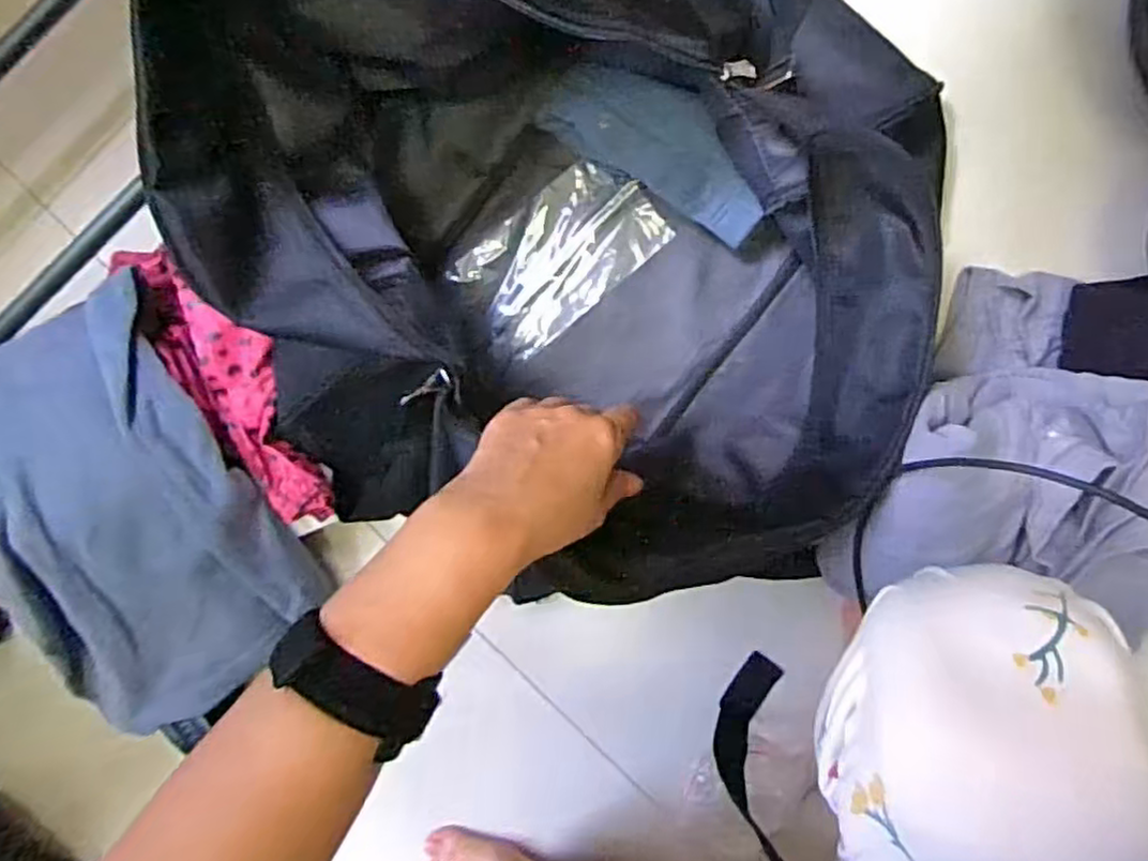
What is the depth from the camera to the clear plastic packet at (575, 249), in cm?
59.9
